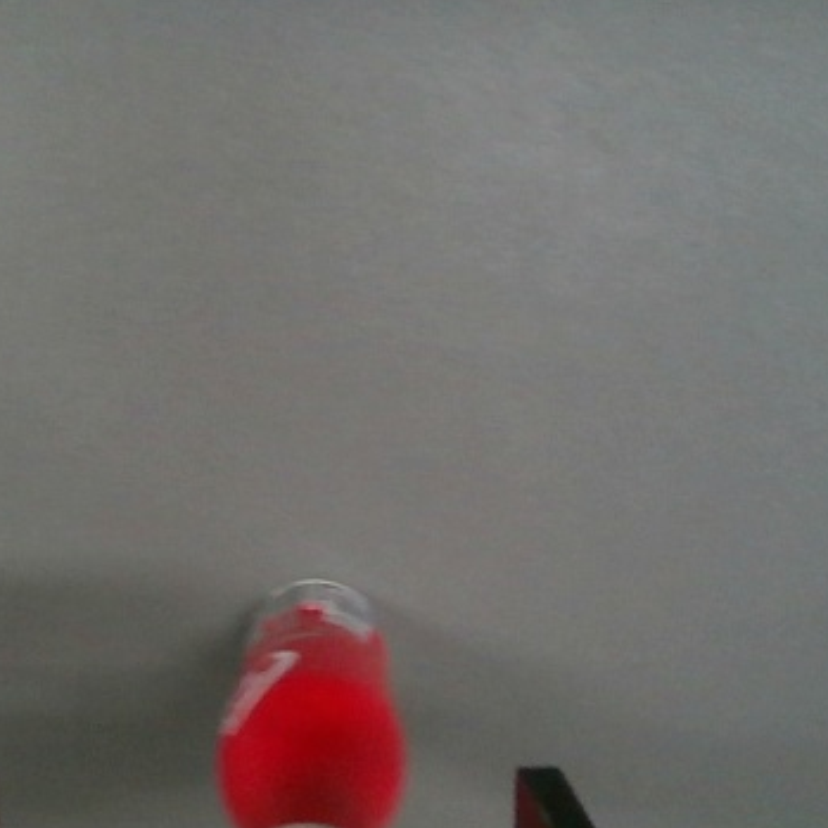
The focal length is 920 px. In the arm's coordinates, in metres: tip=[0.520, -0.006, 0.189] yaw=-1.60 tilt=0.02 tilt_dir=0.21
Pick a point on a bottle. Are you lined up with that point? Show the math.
Bottle: at (309, 734)
Going straight down, the gripper lands at: (282, 554)
Error right in the image ≈ 0.011 m
Error up in the image ≈ -0.020 m
Image right, in the arm's axes = (cos(yaw), sin(yaw)) = (cos(-1.60), sin(-1.60)) = (-0.029, -1.000)
Image up, in the arm's axes = (-sin(yaw), cos(yaw)) = (1.000, -0.029)
Move = error right × image right + error up × image up = 0.011 × (-0.029, -1.000) + (-0.020) × (1.000, -0.029) = (-0.020, -0.010) m
Goal = tip + move = (0.520, -0.006) + (-0.020, -0.010) = (0.500, -0.016) m
Distance to move = √((-0.020)² + (-0.010)²) = 0.022 m
Lined up (within 0.02 m)? 0.022 ≥ 0.02, so no
